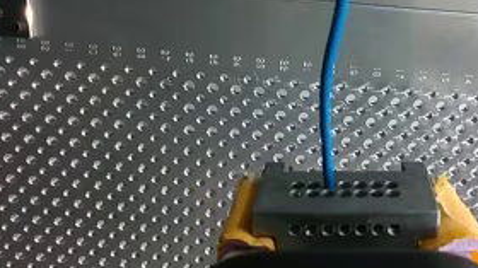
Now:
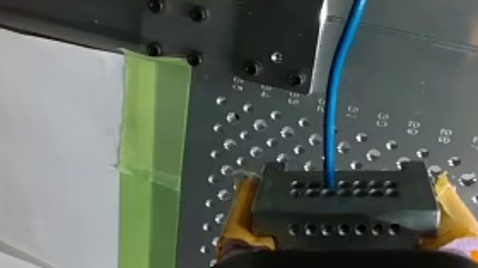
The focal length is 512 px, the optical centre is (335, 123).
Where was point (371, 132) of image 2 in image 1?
[87, 59]
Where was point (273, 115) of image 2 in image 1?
[8, 59]
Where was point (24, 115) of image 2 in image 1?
out of view
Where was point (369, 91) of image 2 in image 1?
[77, 27]
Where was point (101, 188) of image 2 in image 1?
out of view
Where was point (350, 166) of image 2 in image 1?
[79, 89]
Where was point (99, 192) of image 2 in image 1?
out of view
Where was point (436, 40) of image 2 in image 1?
out of view
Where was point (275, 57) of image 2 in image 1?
out of view
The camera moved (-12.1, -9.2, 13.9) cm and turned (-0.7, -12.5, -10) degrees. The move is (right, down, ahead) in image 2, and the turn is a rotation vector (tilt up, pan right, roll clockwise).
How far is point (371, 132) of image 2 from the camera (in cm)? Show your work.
Same point in image 1: (87, 59)
Lens distortion: small
Corrected for the turn = (87, 59) rotated by (0.7, 12.5, 10) degrees = (227, 28)
Parallax in x = 227 - 371 = -144 px
Pixels from centre = 227 - 335 = -108 px
Depth = (focal length · move right - pixels from centre · move ahead) / parallax = (512 · (-12.1) - (-108) · 13.9) / (-144) = (-6195.2 - (-1501.2)) / (-144) = -4694 / (-144) = 32.6 cm
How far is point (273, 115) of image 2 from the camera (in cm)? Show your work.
Same point in image 1: (8, 59)
Lens distortion: small
Corrected for the turn = (8, 59) rotated by (0.7, 12.5, 10) degrees = (161, 18)
Parallax in x = 161 - 273 = -112 px
Pixels from centre = 161 - 335 = -174 px
Depth = (focal length · move right - pixels from centre · move ahead) / parallax = (512 · (-12.1) - (-174) · 13.9) / (-112) = (-6195.2 - (-2418.6)) / (-112) = -3776.6 / (-112) = 33.7 cm
